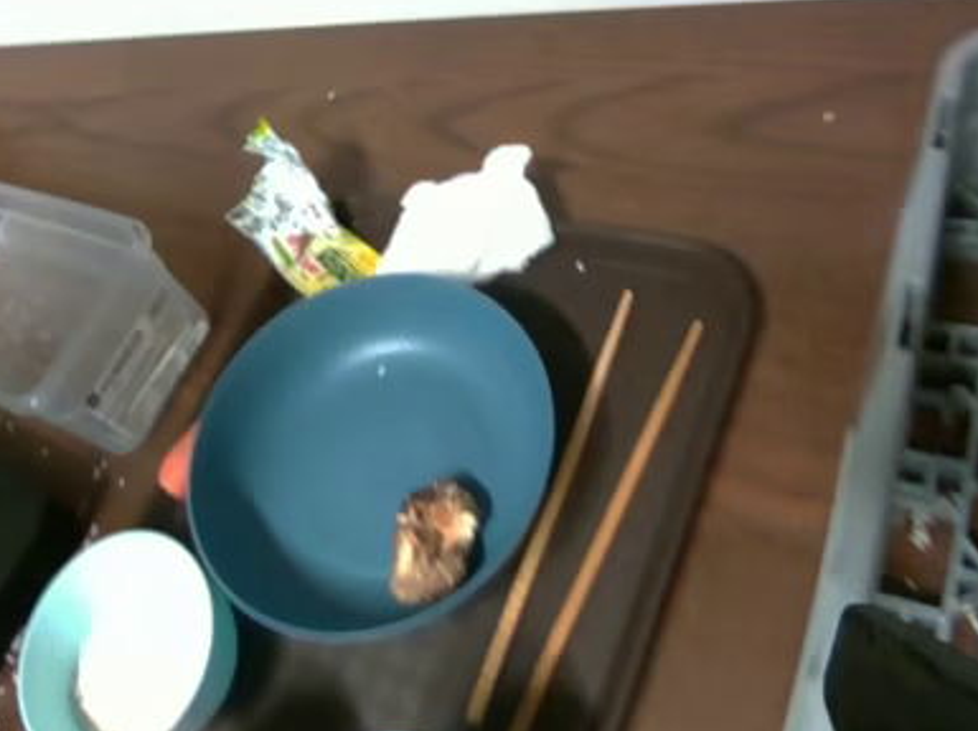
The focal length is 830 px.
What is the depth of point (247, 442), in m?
0.478
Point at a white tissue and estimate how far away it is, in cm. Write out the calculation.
Pixel: (476, 227)
Opposite edges: (389, 242), (538, 200)
Size in the image = sqrt((538 - 389)^2 + (242 - 200)^2) = 155 px
Actual size ≈ 9.7 cm
Distance = focal length * actual size / size in the image = 830 * 9.7 / 155 = 51.9 cm
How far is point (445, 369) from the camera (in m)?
0.474
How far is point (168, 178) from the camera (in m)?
0.659
